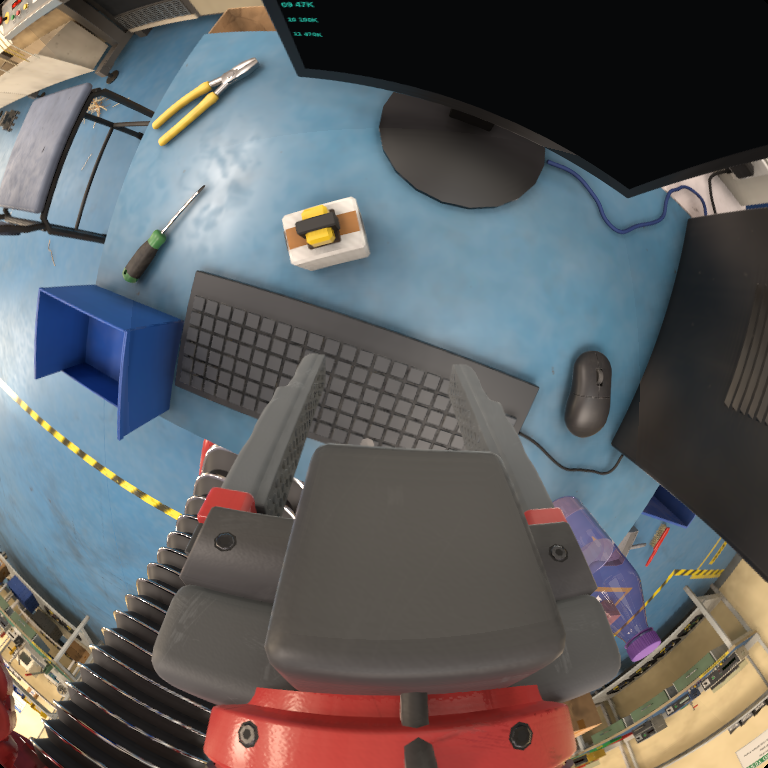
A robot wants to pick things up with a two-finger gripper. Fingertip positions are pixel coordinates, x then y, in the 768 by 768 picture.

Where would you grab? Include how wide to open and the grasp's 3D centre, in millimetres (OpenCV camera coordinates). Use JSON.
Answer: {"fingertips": [[314, 195], [330, 267]], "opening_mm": 71, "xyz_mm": [-55, -138, 266]}

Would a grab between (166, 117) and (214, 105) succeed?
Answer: No

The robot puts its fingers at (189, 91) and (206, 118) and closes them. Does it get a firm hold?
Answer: Yes

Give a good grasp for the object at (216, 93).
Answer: [[200, 81], [231, 99]]

